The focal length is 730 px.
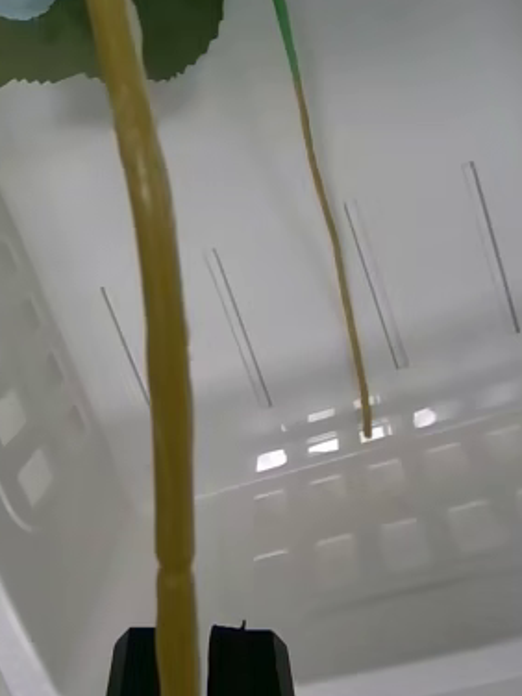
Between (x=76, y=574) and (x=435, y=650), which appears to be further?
(x=76, y=574)

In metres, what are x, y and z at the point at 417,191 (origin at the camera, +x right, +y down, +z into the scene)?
(0.061, -0.062, 0.287)

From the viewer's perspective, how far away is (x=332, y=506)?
30.2 cm

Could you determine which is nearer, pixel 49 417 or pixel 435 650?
pixel 435 650

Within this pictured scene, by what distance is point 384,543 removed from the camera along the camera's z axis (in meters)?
0.274

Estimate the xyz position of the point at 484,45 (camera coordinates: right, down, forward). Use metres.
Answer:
(0.083, -0.113, 0.267)

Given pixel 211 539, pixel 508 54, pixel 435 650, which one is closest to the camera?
pixel 435 650

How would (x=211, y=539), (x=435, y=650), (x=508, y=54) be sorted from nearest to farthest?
(x=435, y=650) < (x=508, y=54) < (x=211, y=539)

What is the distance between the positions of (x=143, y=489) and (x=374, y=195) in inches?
6.49

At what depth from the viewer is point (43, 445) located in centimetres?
27.5

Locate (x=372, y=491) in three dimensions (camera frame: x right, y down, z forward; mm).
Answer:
(45, 57, 302)

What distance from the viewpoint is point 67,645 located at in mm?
259

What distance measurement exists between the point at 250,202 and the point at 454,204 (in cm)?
8.0

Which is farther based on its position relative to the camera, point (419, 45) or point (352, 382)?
point (352, 382)

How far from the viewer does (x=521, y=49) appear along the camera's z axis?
0.267m

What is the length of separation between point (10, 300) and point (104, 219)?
0.051 m

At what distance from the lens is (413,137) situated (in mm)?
280

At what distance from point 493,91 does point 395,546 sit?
17.2 centimetres

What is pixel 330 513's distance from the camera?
0.978 ft

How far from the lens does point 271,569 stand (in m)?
0.281

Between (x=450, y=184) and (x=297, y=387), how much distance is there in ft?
0.343

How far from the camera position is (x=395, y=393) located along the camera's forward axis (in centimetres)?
31.5

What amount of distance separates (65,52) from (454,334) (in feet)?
0.613
